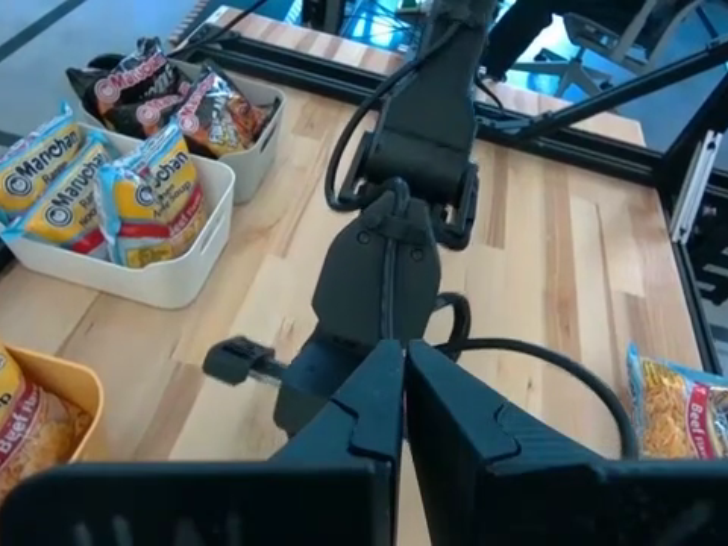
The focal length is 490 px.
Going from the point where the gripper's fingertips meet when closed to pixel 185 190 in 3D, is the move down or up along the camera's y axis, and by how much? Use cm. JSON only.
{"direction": "up", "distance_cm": 10.1}

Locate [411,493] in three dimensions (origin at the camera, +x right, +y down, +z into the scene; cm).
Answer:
(3.9, 18.2, 40.2)

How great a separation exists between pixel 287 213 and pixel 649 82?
1.627 feet

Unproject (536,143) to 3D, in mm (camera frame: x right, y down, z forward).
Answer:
(256, -193, 736)

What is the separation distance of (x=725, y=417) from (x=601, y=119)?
0.540 meters

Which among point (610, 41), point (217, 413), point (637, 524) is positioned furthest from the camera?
point (610, 41)

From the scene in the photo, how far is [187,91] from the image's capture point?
562 millimetres

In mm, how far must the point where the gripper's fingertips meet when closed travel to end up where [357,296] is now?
148

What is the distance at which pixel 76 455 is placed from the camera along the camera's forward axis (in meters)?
0.306

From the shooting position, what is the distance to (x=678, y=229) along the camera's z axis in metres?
0.681

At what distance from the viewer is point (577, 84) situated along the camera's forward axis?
2252 mm

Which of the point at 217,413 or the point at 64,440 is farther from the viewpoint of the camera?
the point at 217,413

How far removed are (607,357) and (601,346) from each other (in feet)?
0.043

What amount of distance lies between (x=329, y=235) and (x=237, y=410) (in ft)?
0.757

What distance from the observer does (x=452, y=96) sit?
0.309 meters

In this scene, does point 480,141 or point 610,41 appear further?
point 610,41

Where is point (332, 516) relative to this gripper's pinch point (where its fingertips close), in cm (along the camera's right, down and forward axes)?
(-1.0, -0.2, -7.4)

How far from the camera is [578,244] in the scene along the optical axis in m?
0.637

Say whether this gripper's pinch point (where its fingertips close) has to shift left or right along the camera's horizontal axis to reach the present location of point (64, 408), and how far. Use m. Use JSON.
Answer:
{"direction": "left", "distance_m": 0.231}

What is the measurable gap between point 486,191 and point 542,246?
108mm

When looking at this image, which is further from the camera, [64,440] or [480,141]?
[480,141]

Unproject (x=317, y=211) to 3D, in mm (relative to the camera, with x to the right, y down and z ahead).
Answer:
(-56, -74, 592)

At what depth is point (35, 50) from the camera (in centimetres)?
204.6

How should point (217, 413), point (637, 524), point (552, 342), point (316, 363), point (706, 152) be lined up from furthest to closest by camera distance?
point (706, 152) → point (552, 342) → point (217, 413) → point (316, 363) → point (637, 524)

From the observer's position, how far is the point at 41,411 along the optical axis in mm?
336

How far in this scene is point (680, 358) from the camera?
1.796 ft

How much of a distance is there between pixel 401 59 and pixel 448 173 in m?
0.596
